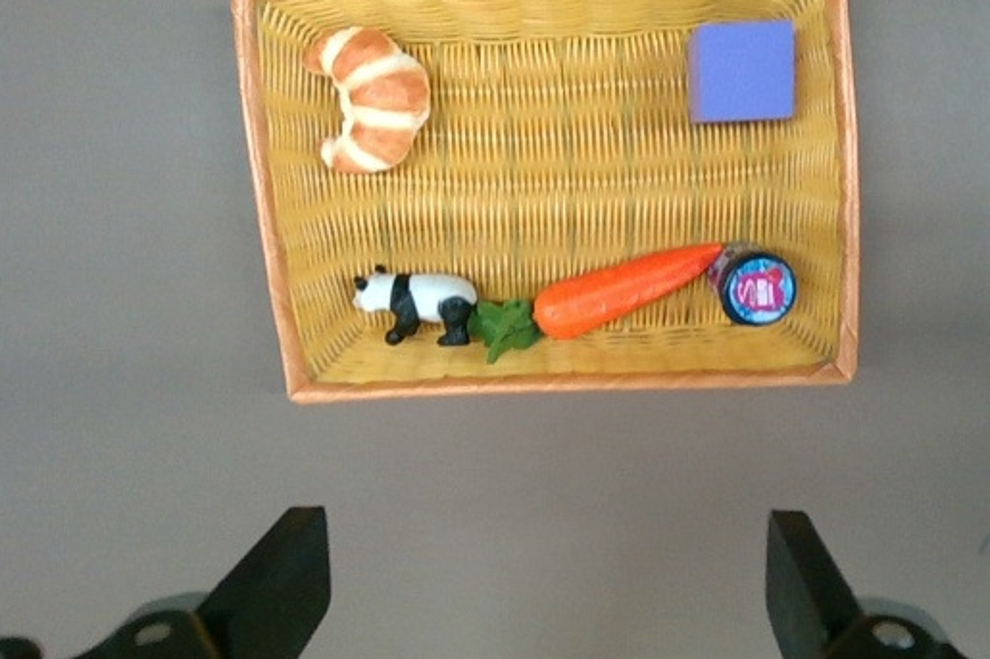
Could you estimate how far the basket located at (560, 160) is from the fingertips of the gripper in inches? 16.1 inches.
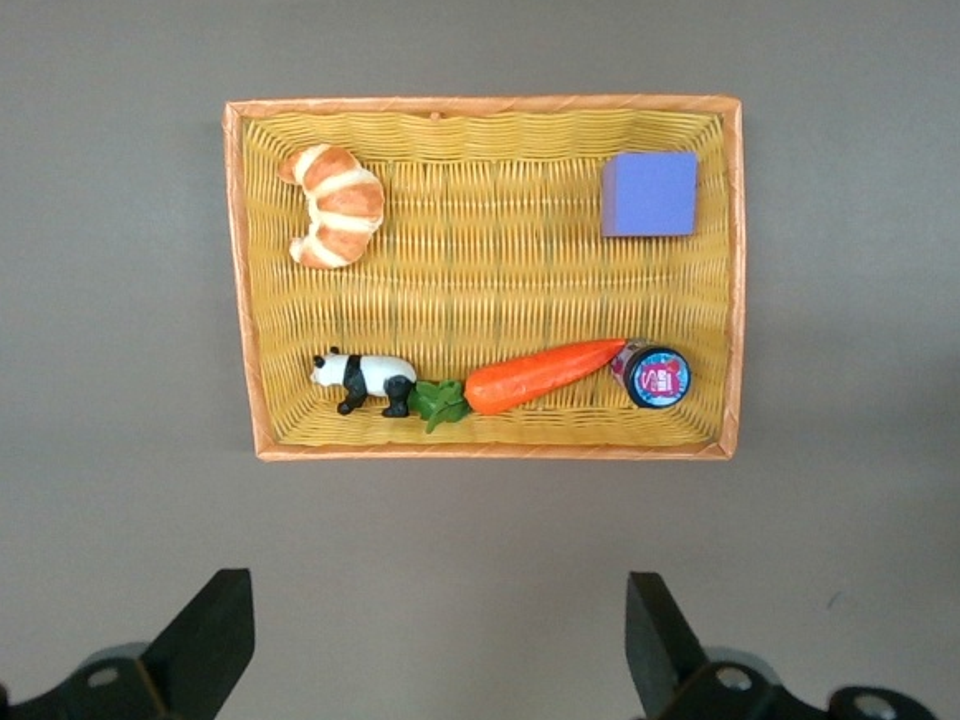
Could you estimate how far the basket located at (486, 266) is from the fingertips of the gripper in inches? 16.6 inches.
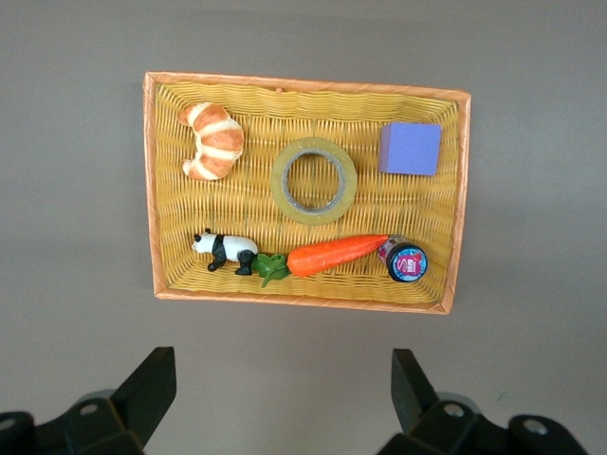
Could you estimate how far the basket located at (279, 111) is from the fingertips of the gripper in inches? 15.4 inches.
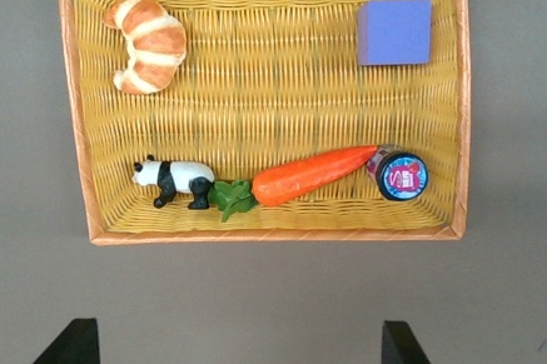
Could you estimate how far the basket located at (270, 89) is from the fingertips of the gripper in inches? 15.8 inches.
